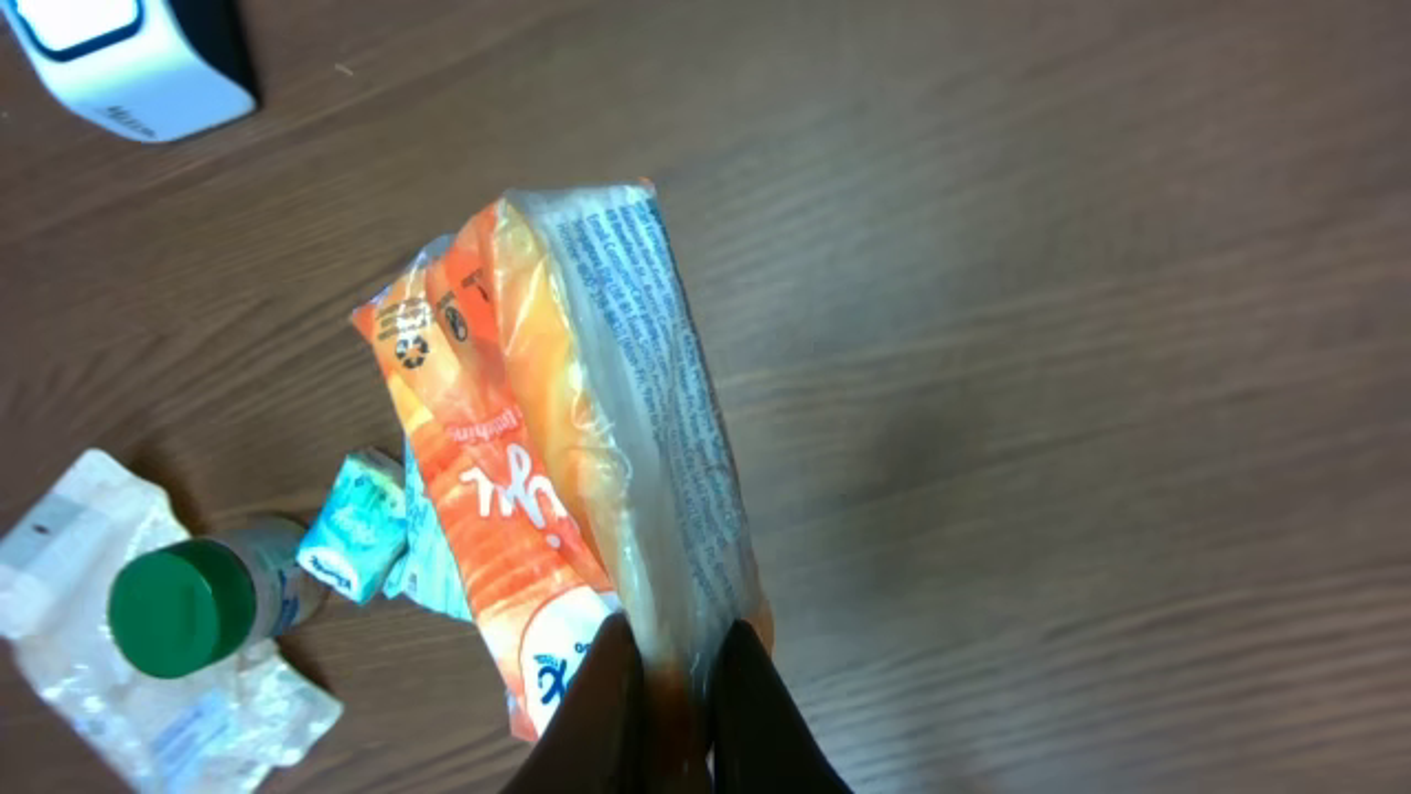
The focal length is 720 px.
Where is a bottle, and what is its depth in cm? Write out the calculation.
Location: (212, 594)
Edge pixels: (191, 541), (234, 651)
Span in pixels = √((234 - 191)² + (651 - 541)²) = 118 px
True span ≈ 6.1 cm
Distance from the camera = focal length × true span / span in pixels = 720 × 6.1 / 118 = 37.2 cm
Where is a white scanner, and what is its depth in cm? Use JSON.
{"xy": [139, 62], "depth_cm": 37.9}
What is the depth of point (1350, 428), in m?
0.334
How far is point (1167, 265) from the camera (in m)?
0.347
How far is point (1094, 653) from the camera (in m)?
0.358
